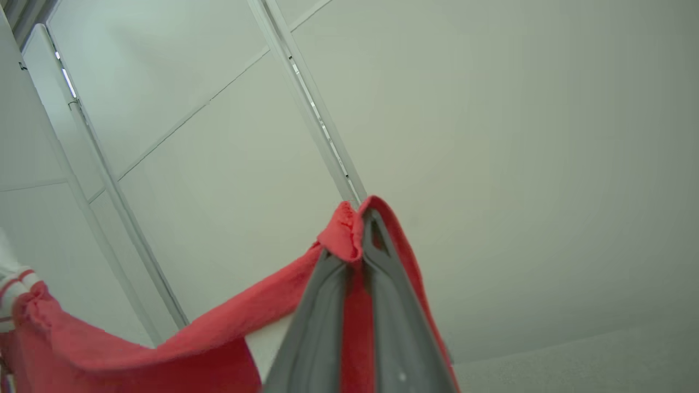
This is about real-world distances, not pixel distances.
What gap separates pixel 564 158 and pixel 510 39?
0.998 feet

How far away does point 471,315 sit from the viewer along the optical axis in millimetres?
752

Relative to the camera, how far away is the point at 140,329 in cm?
98.9

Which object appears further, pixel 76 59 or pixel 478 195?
pixel 76 59

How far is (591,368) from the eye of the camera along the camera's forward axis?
391mm

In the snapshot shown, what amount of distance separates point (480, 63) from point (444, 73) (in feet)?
0.282

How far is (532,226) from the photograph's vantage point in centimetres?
66.4

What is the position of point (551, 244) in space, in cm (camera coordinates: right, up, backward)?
(50.2, -12.2, -65.5)

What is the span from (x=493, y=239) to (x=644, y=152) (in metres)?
0.371

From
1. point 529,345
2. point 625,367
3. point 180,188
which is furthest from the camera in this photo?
point 180,188

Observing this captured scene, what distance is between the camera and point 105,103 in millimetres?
1011

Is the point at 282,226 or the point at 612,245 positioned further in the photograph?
the point at 282,226

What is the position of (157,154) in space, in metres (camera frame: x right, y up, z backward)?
(-0.702, 0.152, -0.972)

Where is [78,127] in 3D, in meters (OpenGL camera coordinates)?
(-1.115, 0.279, -1.063)

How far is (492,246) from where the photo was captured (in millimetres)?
704

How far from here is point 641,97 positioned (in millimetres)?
549

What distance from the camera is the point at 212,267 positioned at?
1.010 m

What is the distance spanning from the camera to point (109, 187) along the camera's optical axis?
1.061 meters

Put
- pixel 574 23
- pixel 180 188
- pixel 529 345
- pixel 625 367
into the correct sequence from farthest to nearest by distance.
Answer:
pixel 180 188 > pixel 529 345 > pixel 574 23 > pixel 625 367

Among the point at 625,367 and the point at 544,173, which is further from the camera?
the point at 544,173

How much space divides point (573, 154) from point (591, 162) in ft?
0.134

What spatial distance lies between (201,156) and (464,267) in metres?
0.901

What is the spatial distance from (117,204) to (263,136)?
0.751 meters
